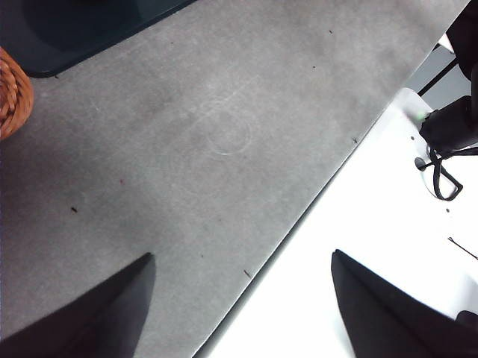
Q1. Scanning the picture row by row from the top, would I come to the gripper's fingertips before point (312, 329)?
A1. Yes.

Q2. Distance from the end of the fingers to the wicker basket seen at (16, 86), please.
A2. 0.206 meters, roughly.

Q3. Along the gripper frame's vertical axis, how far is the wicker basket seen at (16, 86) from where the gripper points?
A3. Move 0.050 meters up.

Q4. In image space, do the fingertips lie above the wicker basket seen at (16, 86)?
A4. No.

